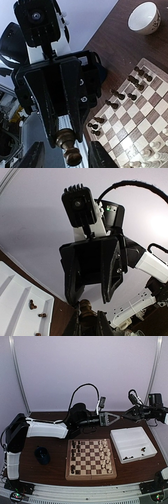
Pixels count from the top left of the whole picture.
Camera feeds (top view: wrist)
What forward distance along the approach axis separates the fingertips from the board at (155, 114), in inches? Tell me briefly.
6.9 inches forward.
To grab the board at (155, 114), do I steer left or right? Tell me briefly.
That's right.
